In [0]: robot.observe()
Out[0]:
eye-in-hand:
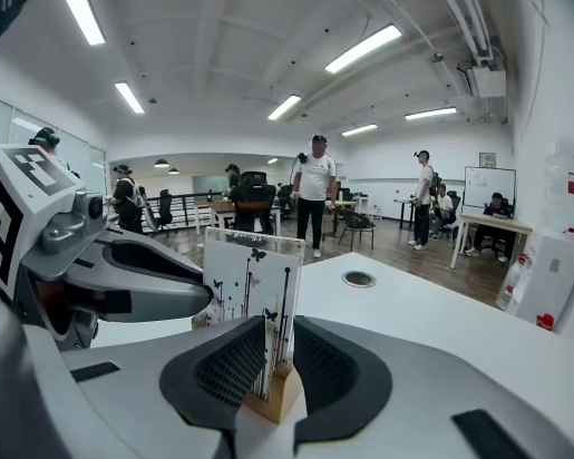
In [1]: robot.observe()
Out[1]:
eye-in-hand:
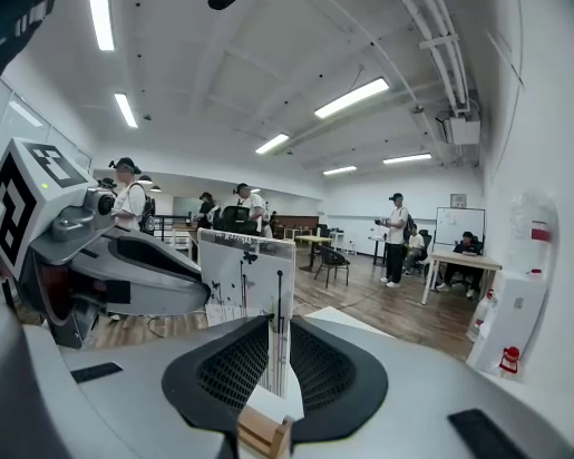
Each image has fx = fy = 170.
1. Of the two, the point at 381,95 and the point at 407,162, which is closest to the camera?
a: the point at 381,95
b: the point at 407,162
a
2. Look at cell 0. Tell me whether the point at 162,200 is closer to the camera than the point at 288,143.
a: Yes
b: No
a
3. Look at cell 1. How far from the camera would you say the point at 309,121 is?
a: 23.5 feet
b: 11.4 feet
b
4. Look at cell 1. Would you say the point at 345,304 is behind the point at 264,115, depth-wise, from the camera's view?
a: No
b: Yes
a
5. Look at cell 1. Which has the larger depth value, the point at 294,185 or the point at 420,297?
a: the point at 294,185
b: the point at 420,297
a
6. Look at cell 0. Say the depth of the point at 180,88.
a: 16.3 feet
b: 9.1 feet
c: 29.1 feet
b
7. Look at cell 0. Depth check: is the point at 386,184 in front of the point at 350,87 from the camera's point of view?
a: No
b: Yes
a
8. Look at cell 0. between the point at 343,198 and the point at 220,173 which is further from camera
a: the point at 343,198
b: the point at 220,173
b
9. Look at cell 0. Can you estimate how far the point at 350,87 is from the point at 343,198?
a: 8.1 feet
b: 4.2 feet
a
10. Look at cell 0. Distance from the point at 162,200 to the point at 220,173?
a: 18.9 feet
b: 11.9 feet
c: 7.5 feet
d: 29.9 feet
b
